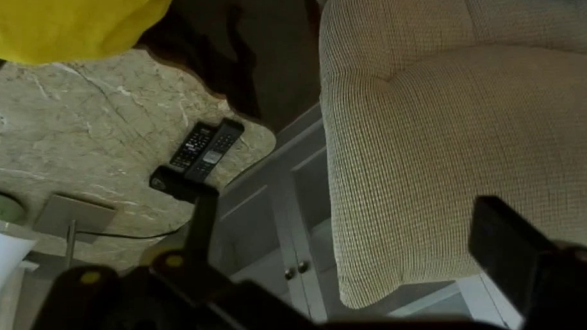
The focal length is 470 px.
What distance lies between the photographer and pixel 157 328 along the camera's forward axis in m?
0.11

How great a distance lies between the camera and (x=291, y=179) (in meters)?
1.74

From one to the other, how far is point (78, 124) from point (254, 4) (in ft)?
2.23

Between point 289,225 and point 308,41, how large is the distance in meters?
0.63

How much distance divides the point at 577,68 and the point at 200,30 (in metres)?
0.85

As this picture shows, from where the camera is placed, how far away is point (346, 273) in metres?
0.69

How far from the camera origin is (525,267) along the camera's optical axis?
0.14 m

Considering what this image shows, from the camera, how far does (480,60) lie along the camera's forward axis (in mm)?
699

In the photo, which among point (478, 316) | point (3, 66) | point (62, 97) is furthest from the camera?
point (478, 316)

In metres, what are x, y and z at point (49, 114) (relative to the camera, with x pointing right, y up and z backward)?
(-0.481, 0.099, -0.891)

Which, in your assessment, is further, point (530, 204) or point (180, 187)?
point (180, 187)

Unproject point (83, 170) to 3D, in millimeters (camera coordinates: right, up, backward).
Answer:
(-468, -12, -1017)

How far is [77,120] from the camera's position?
91.7 cm

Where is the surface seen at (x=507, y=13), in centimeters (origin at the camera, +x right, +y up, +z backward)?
(33.1, 23.6, -74.9)

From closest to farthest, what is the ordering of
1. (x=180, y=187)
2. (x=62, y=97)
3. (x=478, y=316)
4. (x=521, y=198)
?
(x=521, y=198)
(x=62, y=97)
(x=180, y=187)
(x=478, y=316)

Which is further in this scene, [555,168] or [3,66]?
[3,66]

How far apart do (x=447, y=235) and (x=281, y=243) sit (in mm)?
1006

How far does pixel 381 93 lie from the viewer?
670 millimetres

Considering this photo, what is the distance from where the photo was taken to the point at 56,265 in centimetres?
133.3

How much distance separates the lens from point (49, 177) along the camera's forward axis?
39.62 inches

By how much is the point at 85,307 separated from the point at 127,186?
105.0 cm

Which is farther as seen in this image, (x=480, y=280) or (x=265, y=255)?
(x=265, y=255)

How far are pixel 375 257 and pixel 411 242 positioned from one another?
0.05m
